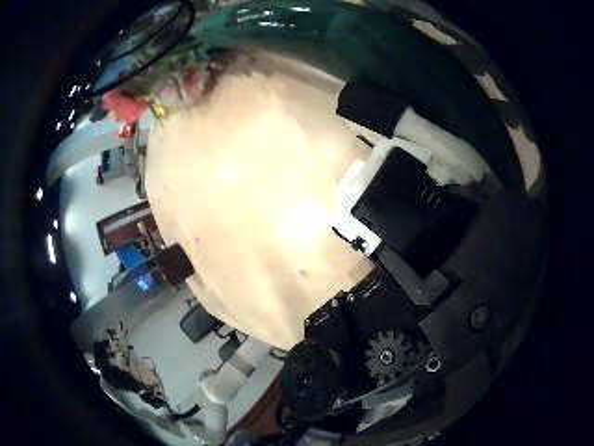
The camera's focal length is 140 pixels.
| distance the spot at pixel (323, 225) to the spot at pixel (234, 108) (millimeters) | 137 |
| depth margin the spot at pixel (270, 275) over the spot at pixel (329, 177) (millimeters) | 72 |
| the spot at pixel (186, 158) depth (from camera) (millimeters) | 173 |
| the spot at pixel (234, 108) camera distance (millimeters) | 106 |
